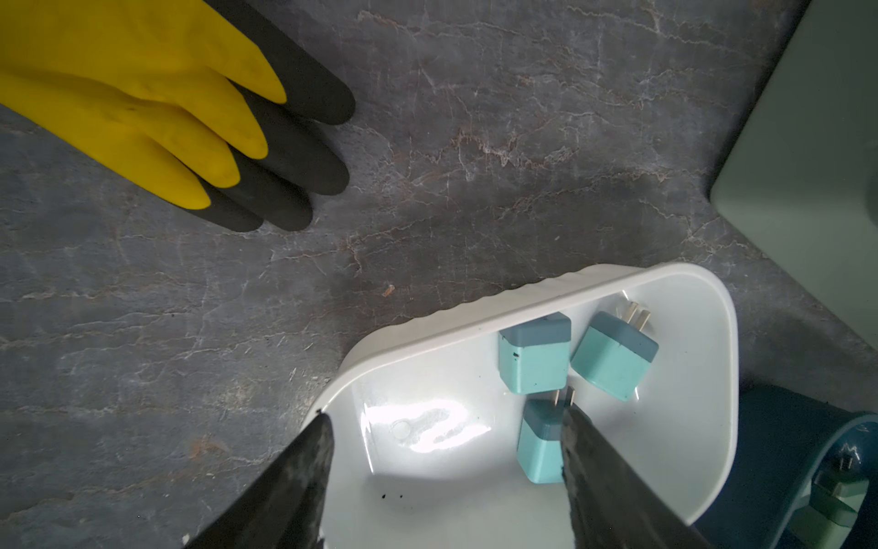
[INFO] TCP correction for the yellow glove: left: 14.2 cm / up: 9.9 cm
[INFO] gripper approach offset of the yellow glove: 9.2 cm
